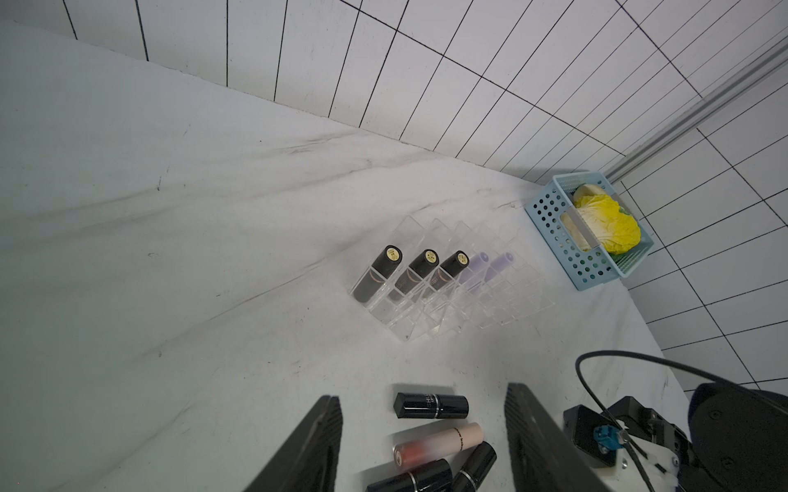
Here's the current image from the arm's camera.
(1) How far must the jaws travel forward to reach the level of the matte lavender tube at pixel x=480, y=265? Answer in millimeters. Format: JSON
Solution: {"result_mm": 206}
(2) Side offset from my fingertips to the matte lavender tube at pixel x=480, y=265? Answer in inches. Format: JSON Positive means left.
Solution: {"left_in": -3.2}
